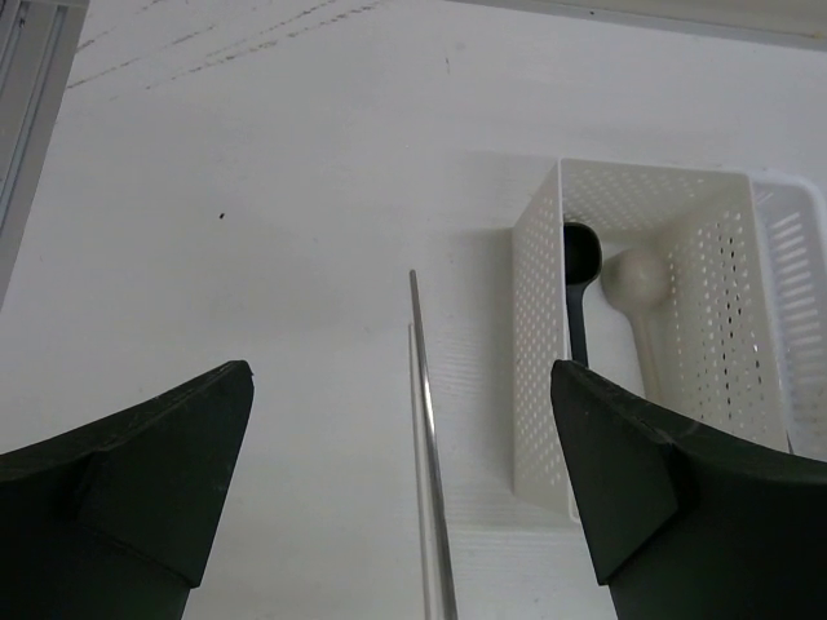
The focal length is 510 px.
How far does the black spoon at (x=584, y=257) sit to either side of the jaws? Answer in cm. right: 12.5 centimetres
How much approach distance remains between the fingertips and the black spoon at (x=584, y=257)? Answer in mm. 175 millimetres
